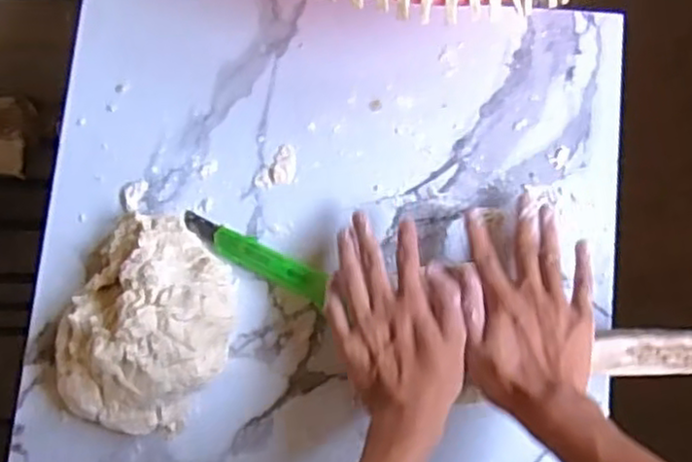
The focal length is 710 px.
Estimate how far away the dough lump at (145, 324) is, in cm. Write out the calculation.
Edges: (141, 213), (141, 436)
Actual span: about 18.1 cm
Apparent span = 436 - 213 = 223 px
Distance = focal length * actual span / apparent span = 710 * 18.1 / 223 = 57.6 cm
